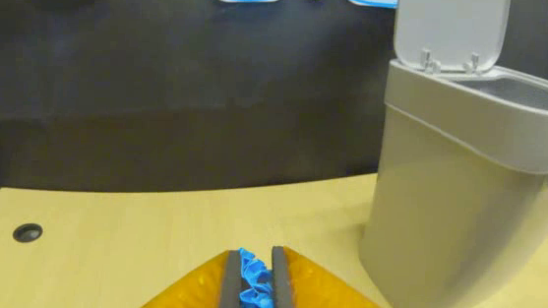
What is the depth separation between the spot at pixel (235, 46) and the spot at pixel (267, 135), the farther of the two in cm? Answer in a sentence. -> The spot at pixel (267, 135) is farther by 8.5 cm.
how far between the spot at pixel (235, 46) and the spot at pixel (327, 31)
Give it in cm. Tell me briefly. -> 15.9 cm or so.
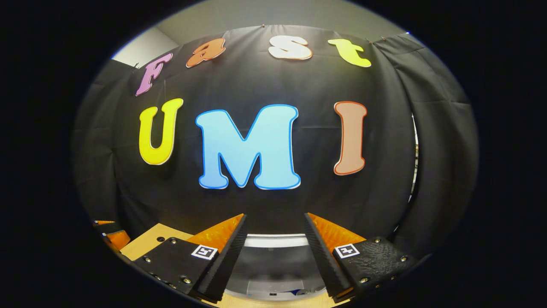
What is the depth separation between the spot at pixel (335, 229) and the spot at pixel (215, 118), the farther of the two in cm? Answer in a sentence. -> The spot at pixel (215, 118) is farther by 30.4 cm.
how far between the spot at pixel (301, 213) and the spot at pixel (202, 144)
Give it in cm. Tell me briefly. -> 44.5 cm or so.
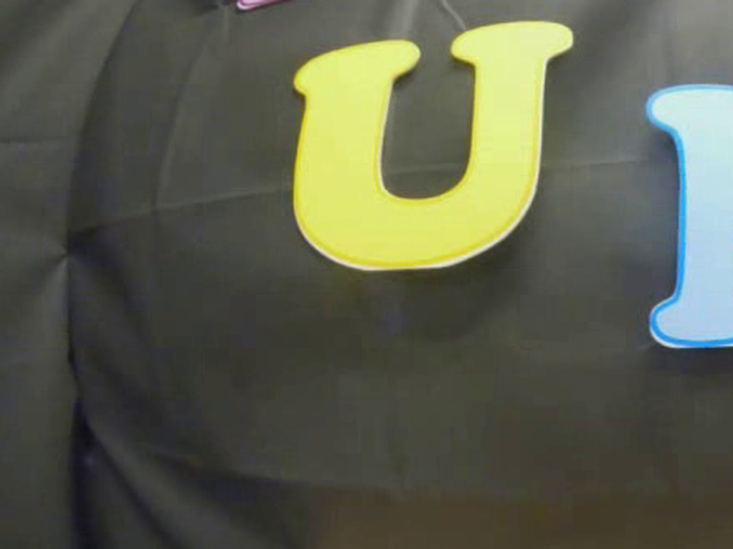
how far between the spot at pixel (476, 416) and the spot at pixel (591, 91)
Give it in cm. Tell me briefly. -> 43.5 cm or so.
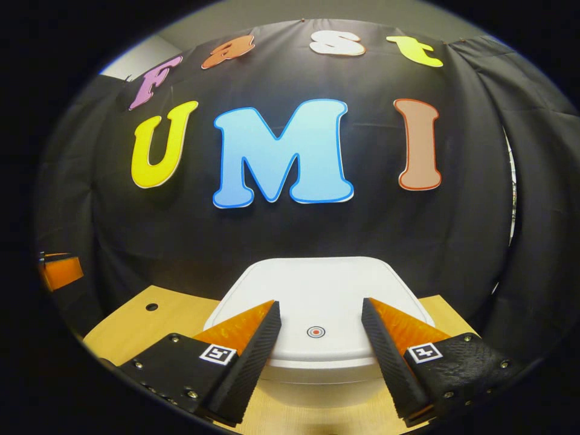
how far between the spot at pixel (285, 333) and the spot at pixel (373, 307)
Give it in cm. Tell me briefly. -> 7.4 cm or so.
